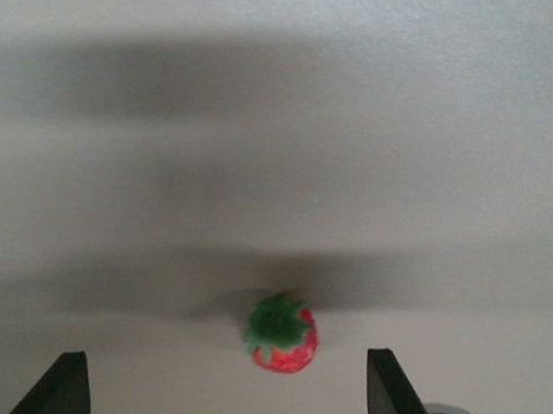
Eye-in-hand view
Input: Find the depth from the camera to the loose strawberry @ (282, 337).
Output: about 20.7 cm
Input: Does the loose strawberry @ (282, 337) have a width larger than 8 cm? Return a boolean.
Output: false
